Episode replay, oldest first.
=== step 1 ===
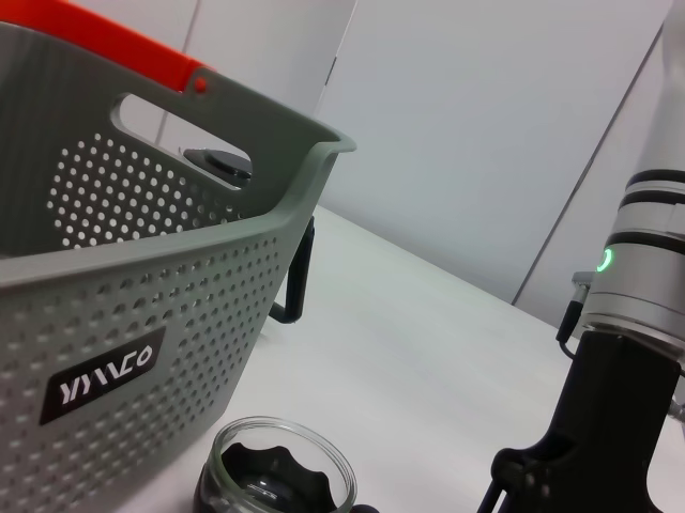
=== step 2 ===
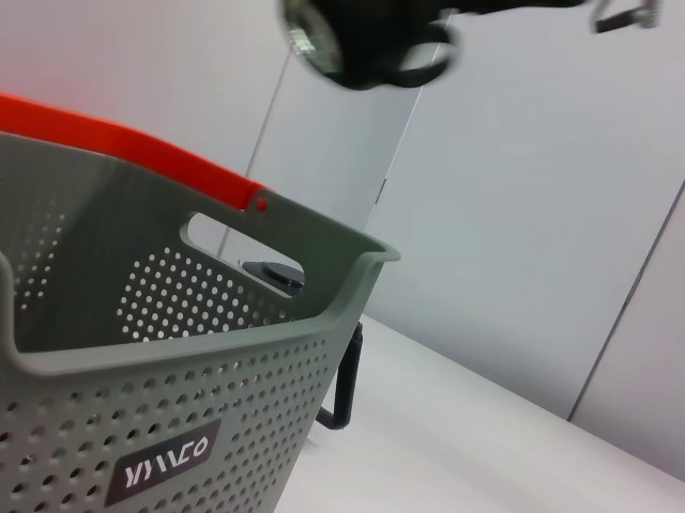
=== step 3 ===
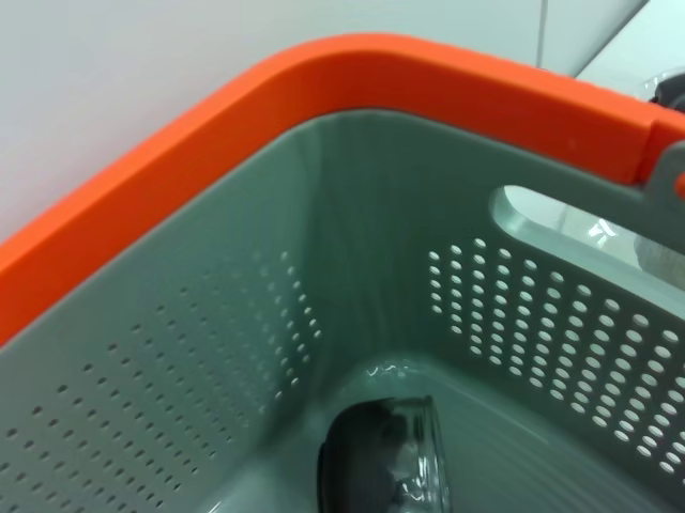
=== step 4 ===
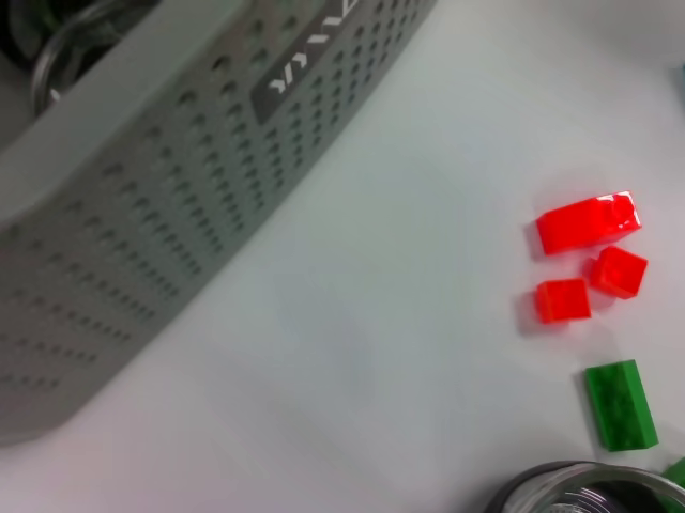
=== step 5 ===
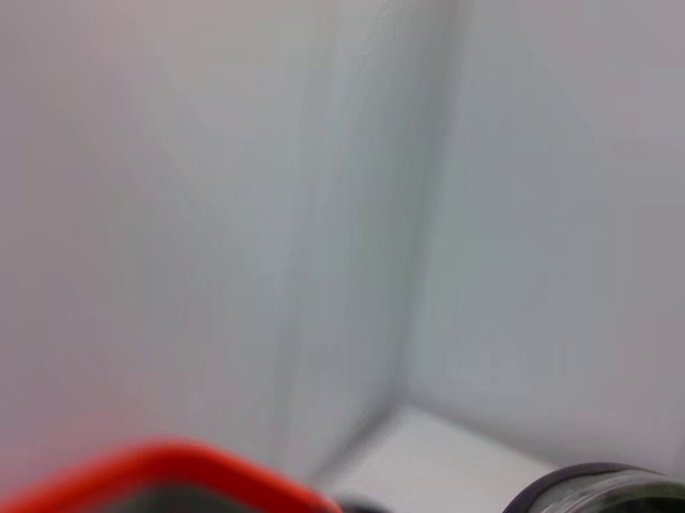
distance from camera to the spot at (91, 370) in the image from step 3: 22.0 centimetres.
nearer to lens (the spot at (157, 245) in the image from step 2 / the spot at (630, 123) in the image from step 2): The spot at (157, 245) in the image from step 2.
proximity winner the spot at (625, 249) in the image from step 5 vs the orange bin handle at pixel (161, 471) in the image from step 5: The orange bin handle at pixel (161, 471) in the image from step 5.
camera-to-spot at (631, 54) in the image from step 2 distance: 89.5 centimetres.
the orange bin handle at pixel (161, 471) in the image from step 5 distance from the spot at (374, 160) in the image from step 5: 37.7 centimetres.
